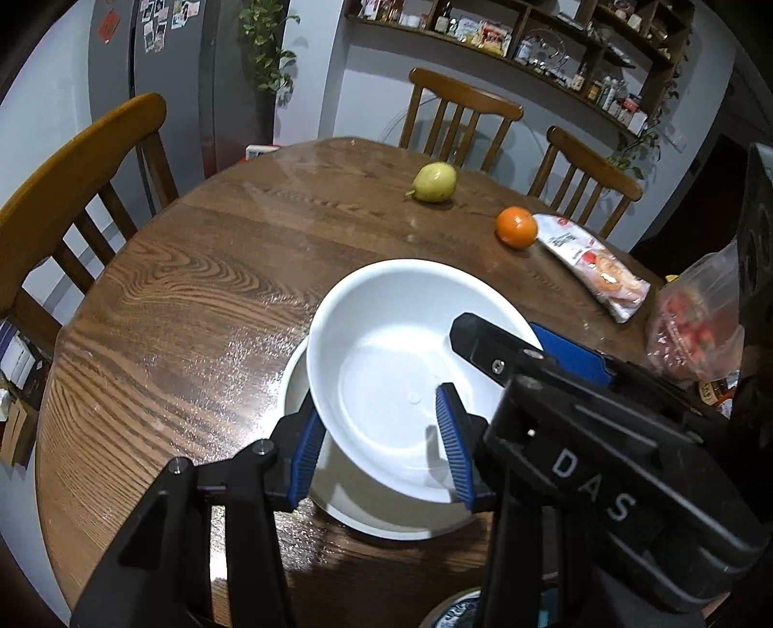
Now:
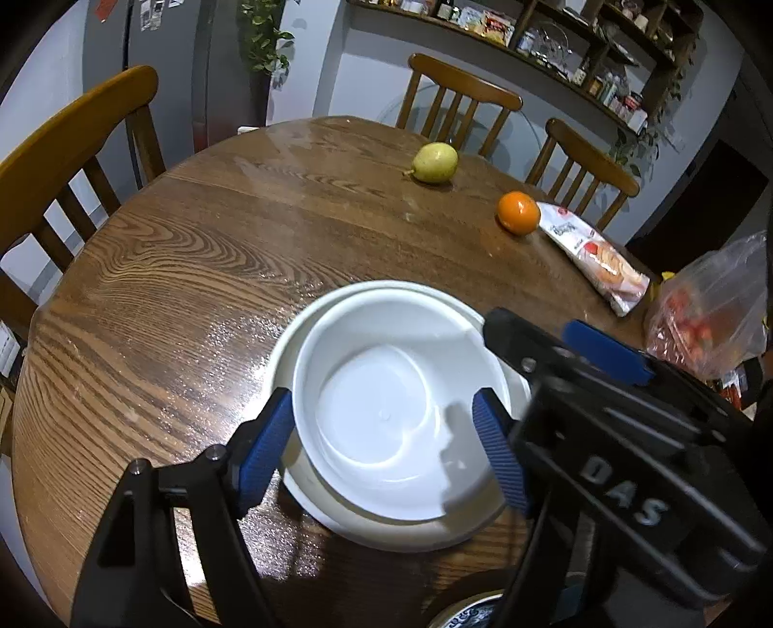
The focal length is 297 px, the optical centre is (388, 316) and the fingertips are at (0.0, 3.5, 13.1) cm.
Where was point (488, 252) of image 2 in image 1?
[486, 268]
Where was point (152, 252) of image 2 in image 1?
[171, 276]
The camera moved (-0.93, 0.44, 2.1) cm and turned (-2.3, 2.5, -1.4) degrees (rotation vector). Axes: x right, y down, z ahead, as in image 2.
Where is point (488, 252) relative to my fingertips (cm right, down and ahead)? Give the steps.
Same point in image 1: (486, 268)
Lens distortion: too large to triangulate
Depth: about 31.7 cm
Right of the camera: about 11.4 cm
Down from the camera: about -7.2 cm
Offset = (right, down, depth) - fingertips = (11.4, -7.2, 31.7) - (0.0, 3.5, 13.1) = (11.4, -10.7, 18.6) cm
Between the fingers? no
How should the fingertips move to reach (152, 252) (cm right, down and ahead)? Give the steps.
Same point in image 1: (171, 276)
Lens distortion: too large to triangulate
Depth: about 19.5 cm
Right of the camera: about -20.7 cm
Down from the camera: about -5.6 cm
Offset = (right, down, depth) - fingertips = (-20.7, -5.6, 19.5) - (0.0, 3.5, 13.1) = (-20.7, -9.1, 6.4) cm
Between the fingers? no
